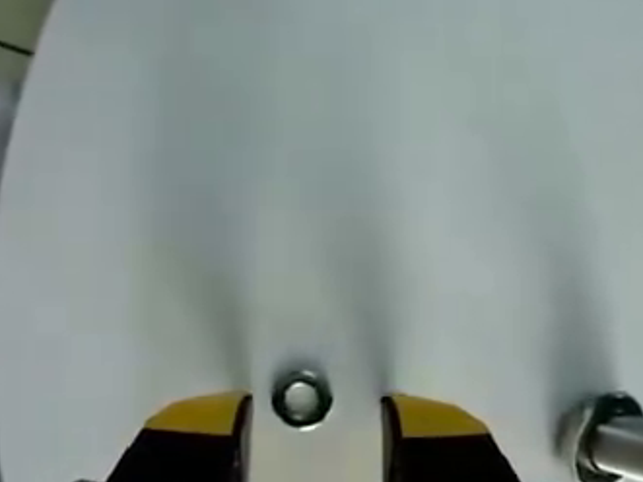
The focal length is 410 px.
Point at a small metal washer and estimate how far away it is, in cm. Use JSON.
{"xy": [302, 399], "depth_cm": 12.1}
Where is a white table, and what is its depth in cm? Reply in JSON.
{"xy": [439, 94], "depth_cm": 15.2}
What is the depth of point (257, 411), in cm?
12.1
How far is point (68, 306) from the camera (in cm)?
13.5
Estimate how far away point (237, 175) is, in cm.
14.6
